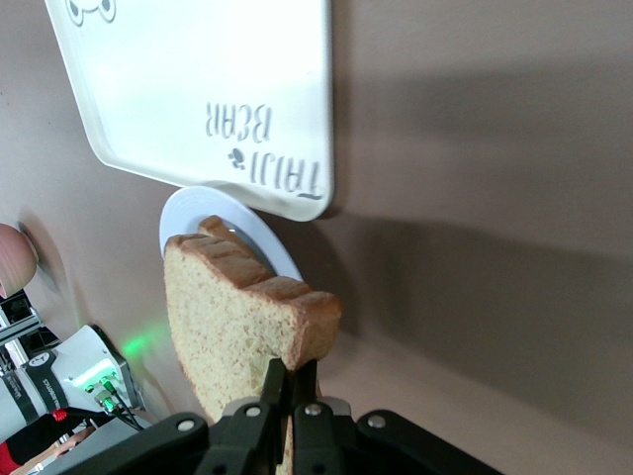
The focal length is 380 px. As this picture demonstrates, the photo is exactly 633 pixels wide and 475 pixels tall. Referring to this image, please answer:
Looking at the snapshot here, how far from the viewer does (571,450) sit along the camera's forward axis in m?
0.252

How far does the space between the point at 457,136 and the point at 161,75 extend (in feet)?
0.937

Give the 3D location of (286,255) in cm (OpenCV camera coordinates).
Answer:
(-2.5, 1.3, 30.2)

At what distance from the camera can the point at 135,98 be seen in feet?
1.328

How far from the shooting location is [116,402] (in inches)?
32.66

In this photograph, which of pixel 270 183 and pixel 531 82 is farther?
pixel 270 183

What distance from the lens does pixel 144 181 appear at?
465 millimetres

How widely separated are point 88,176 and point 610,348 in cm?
63.9

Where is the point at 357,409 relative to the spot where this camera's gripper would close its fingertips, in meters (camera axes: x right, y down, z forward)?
(0.049, 0.109, 0.215)

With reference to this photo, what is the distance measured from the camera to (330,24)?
23.9 centimetres

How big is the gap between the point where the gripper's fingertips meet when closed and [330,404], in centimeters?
3.9

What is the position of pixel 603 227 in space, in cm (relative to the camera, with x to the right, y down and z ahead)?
(14.5, -0.6, 19.3)

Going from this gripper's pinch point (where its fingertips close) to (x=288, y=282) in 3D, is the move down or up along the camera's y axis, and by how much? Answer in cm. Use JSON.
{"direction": "up", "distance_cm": 4.0}

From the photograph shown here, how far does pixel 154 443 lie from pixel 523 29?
22.5 cm

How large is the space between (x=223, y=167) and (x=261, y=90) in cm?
9.3

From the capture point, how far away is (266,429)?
10.8 centimetres

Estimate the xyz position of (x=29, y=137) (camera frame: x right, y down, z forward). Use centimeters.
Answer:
(-50.4, -17.7, 65.9)

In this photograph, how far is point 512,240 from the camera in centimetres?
22.3

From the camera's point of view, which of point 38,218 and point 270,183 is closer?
point 270,183

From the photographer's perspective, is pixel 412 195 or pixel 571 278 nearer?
pixel 571 278

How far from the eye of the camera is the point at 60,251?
0.822 metres

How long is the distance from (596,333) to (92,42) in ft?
1.717

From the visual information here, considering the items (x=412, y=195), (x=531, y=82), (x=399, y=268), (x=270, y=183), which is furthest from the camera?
(x=270, y=183)

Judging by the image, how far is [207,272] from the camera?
0.197 metres

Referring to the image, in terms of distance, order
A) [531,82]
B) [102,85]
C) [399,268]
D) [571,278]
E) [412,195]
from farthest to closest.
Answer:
[102,85] > [399,268] > [412,195] > [571,278] > [531,82]

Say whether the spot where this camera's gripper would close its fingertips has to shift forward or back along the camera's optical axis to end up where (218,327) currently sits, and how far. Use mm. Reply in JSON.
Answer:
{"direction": "forward", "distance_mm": 34}

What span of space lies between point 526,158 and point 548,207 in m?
0.029
